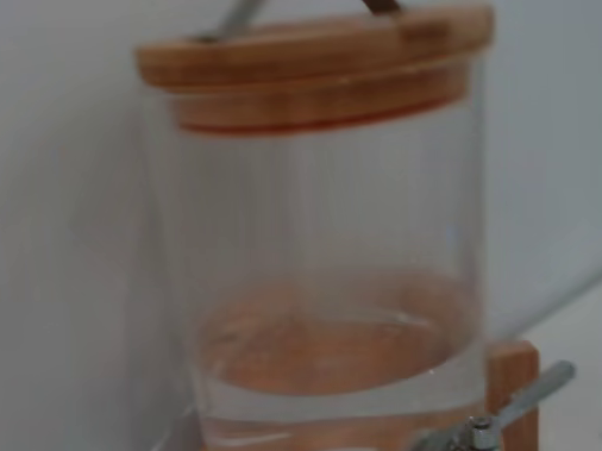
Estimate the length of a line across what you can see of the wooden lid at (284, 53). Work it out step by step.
Physical size ≈ 15.1 cm
Edge pixels: (140, 73), (493, 25)
Size in pixels = √((493 − 140)² + (73 − 25)²) = 356 px
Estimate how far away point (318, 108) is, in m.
0.28
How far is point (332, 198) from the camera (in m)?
0.32
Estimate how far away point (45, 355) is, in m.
0.39
